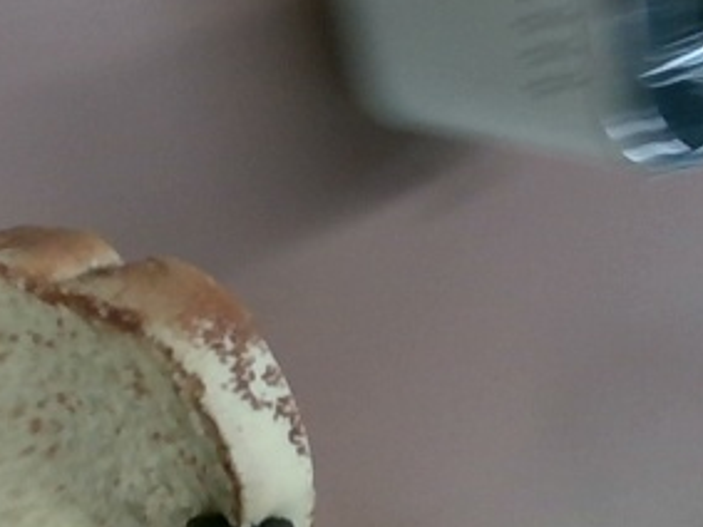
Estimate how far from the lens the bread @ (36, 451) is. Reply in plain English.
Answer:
0.171 m, roughly.
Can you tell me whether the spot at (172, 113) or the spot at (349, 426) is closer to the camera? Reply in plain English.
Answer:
I'd say the spot at (172, 113).
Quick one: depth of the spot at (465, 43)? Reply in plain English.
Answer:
0.406 m, roughly.
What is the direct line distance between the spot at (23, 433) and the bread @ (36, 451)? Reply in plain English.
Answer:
0.004 m or so.
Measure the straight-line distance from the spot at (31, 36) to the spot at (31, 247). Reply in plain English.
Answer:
Looks like 0.257 m.
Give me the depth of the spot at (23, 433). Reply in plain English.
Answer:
Somewhere near 0.171 m.
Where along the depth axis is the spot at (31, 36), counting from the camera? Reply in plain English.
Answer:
I'd estimate 0.392 m.
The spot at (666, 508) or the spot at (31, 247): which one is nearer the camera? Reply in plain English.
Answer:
That would be the spot at (31, 247).
